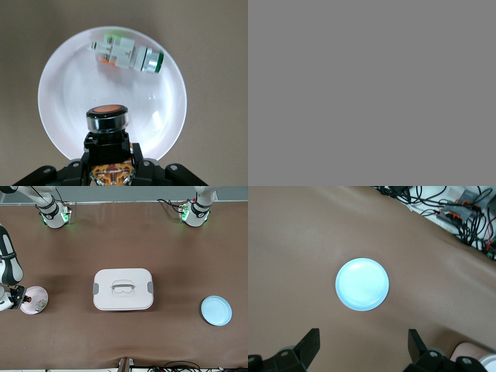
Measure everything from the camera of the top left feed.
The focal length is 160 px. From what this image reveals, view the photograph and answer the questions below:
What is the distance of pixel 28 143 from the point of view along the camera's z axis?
22.9 centimetres

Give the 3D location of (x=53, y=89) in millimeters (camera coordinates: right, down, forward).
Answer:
(-94, -5, 207)

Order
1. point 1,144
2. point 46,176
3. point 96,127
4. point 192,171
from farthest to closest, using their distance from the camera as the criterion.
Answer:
1. point 1,144
2. point 192,171
3. point 96,127
4. point 46,176

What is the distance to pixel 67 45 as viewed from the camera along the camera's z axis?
0.187 metres

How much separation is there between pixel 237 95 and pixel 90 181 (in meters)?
0.195

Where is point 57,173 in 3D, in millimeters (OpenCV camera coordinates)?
(-49, 59, 112)

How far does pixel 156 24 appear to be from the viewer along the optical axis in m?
0.190

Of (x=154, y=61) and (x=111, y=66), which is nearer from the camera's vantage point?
(x=154, y=61)

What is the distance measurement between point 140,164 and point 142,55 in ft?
0.350

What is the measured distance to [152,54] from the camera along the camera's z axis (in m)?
0.166

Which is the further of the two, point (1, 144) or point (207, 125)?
point (1, 144)

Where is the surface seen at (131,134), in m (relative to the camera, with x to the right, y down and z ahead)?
(0.010, 0.056, 0.210)

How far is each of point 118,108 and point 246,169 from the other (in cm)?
20.0

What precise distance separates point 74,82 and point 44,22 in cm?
8.6

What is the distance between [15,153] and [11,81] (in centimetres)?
10.9

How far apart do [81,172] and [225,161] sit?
0.647 ft

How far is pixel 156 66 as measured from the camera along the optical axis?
0.168 metres

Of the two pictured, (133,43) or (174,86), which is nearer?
(133,43)

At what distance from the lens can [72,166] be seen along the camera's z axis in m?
0.114

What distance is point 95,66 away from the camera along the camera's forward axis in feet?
0.663

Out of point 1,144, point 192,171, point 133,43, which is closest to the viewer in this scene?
point 133,43

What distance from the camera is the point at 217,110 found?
0.198 m

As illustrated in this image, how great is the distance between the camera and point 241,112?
0.639ft
